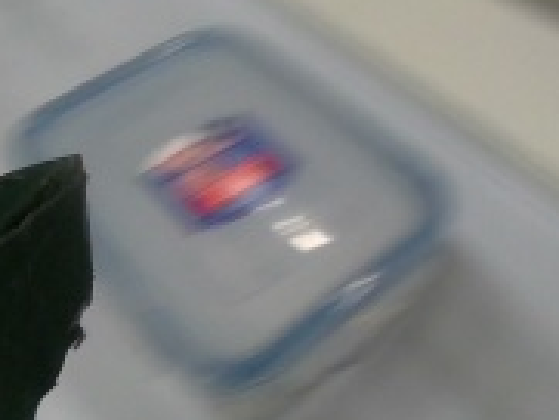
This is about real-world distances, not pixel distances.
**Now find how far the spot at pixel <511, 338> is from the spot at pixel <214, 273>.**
10.1 cm.

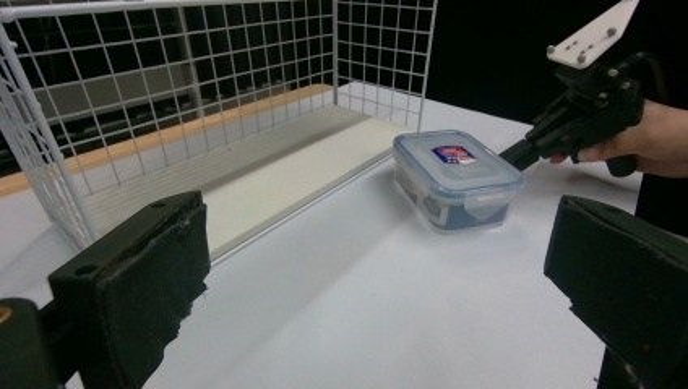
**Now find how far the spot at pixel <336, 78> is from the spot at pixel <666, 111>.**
40.4 cm.

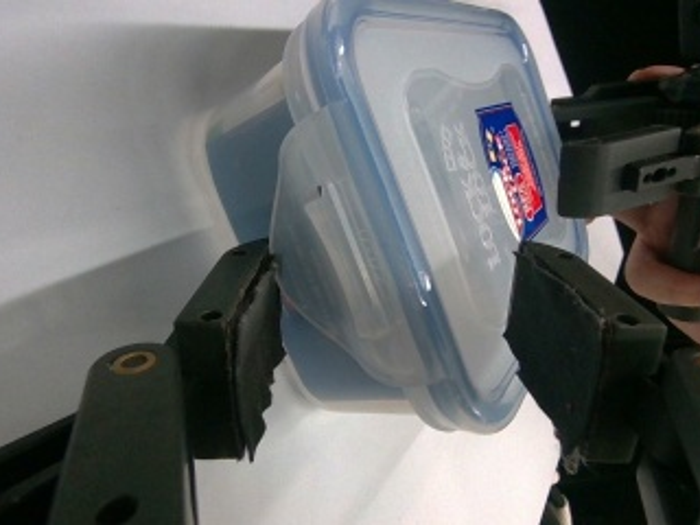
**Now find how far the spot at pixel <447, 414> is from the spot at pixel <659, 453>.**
3.5 cm.

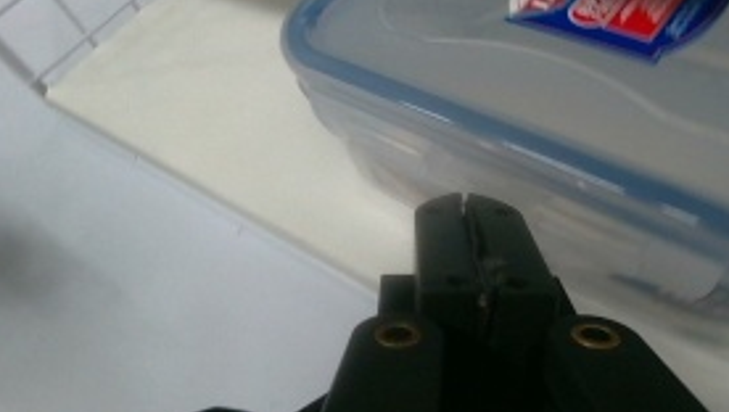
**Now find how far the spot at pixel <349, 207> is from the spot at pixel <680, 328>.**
8.8 cm.

